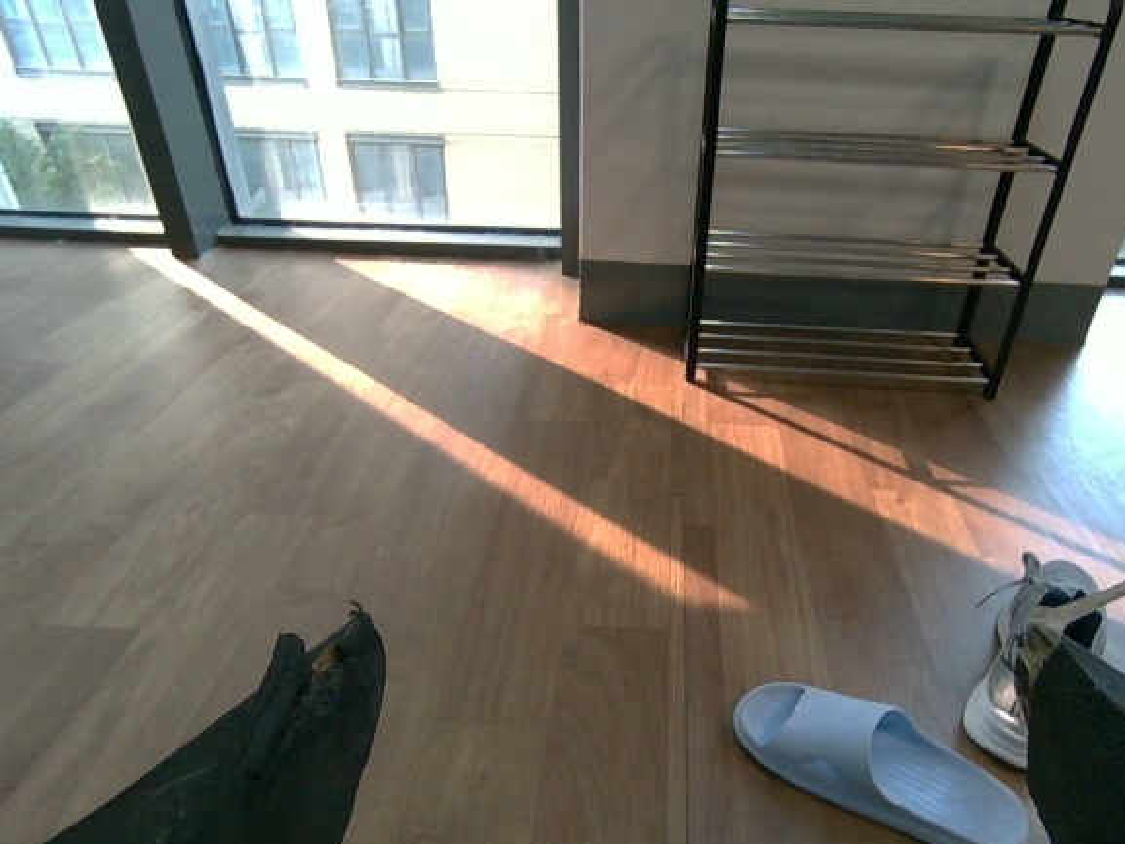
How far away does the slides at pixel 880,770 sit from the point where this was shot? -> It's about 62.9 centimetres away.
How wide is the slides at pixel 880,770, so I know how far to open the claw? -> I'd say 9.1 centimetres.
